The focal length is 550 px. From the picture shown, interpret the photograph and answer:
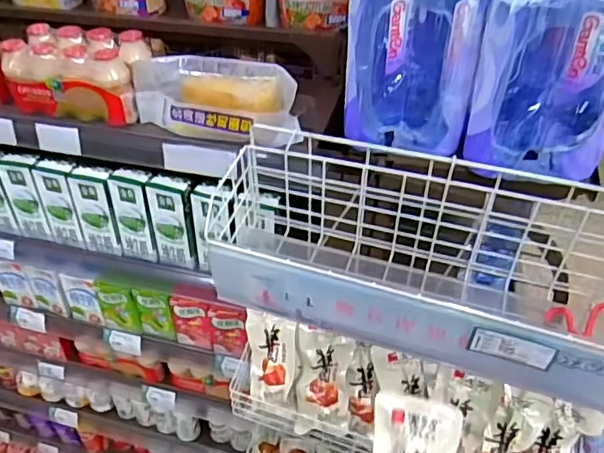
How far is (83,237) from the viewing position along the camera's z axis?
2.596 ft

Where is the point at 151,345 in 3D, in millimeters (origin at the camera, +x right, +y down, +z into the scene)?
(-275, 218, 990)

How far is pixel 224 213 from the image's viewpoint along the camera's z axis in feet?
2.286

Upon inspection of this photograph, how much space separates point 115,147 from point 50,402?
30.22 inches

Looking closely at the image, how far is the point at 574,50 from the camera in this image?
422 mm

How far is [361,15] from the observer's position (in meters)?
0.460

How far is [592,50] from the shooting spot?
0.415 metres

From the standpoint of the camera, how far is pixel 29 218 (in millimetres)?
803

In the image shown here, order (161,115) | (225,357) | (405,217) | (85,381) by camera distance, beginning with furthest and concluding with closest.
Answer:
(85,381) > (225,357) > (161,115) > (405,217)

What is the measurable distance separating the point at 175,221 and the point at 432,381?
0.384m

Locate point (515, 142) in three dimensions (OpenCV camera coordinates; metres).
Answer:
(0.179, -0.071, 0.478)

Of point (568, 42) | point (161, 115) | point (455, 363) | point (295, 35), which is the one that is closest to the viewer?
point (568, 42)

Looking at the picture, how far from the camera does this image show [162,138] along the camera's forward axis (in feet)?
2.348

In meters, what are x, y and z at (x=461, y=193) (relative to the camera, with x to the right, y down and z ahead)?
(0.143, -0.029, 0.506)

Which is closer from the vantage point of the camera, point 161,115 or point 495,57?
point 495,57

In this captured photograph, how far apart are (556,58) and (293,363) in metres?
0.429

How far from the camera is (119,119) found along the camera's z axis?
69.8 cm

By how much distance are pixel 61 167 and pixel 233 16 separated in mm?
324

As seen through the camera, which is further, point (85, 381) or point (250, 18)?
point (85, 381)

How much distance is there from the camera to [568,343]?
41.9cm

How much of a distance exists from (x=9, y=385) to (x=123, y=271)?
0.627 m

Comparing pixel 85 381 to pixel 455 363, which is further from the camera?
pixel 85 381

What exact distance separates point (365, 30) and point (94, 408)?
3.383 feet
